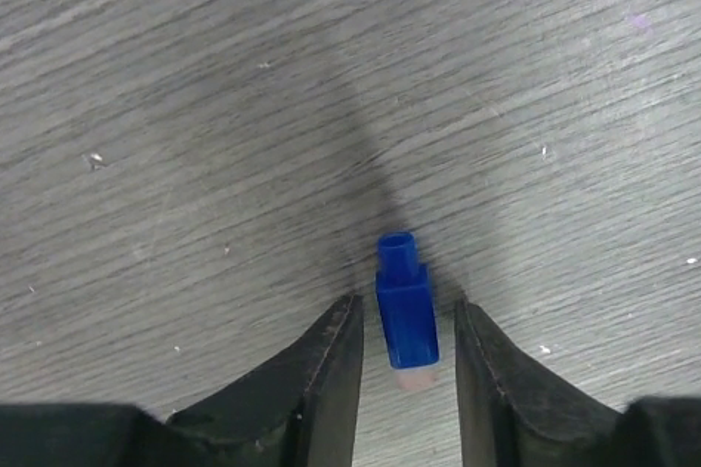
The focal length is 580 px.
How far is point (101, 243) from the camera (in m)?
0.139
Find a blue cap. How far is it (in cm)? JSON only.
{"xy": [407, 319], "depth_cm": 13.9}
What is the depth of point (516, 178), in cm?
13.8
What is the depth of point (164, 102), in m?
0.127
